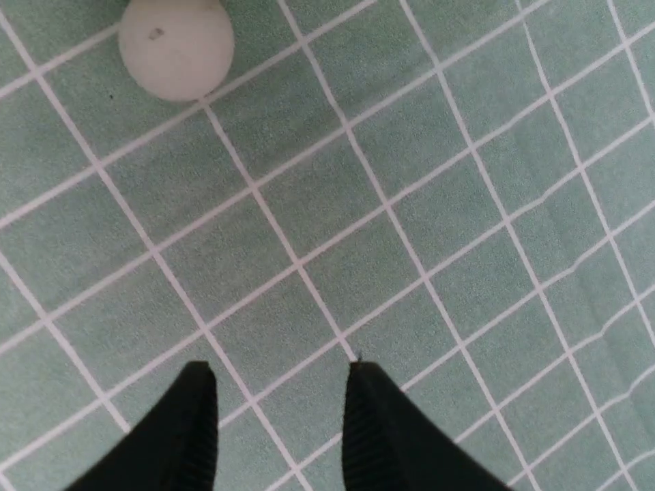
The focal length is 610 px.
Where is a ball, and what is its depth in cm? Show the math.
Pixel: (175, 31)
Opposite edges: (121, 50), (233, 50)
Size in pixels = 233 − 121 = 112 px
True size ≈ 3.8 cm
Depth = focal length × true size ÷ size in pixels = 610 × 3.8 ÷ 112 = 20.7 cm
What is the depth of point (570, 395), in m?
0.308
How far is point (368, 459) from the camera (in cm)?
9.8
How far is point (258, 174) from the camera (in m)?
0.250
